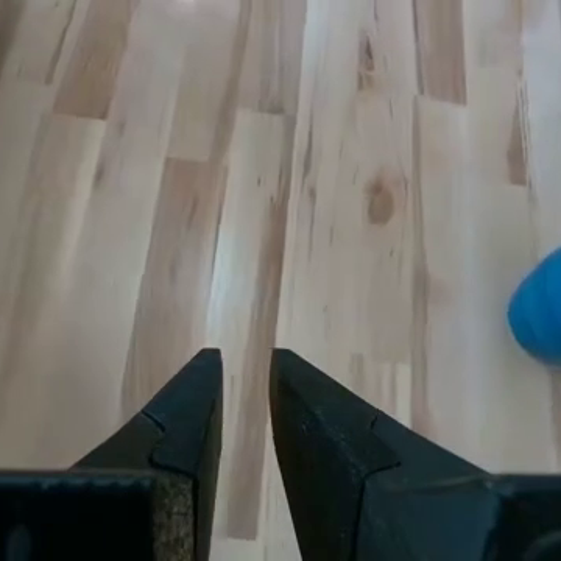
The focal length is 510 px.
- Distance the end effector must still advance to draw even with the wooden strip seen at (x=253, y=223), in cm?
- Around 23.3 cm
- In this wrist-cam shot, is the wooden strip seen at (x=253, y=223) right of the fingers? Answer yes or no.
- Yes
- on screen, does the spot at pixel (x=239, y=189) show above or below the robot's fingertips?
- Above
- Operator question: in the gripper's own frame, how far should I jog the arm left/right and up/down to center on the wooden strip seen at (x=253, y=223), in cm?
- Right: 2.0 cm, down: 2.1 cm
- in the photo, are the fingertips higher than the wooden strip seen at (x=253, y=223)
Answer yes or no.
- No
